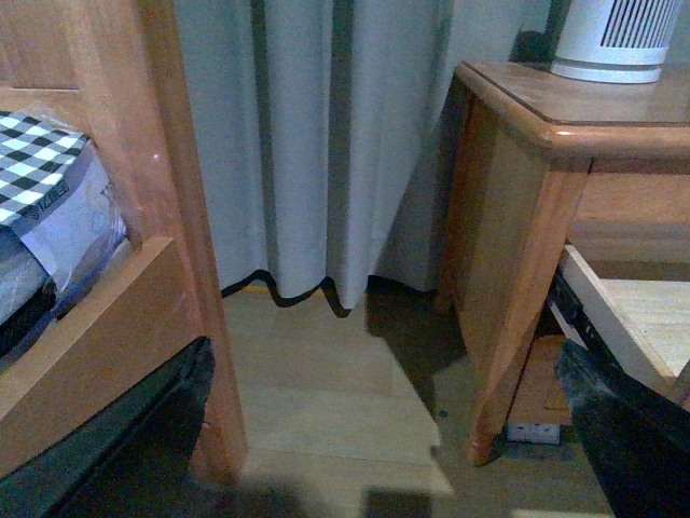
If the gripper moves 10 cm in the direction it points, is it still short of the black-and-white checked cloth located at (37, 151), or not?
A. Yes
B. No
A.

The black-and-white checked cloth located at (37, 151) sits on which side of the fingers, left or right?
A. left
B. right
A.

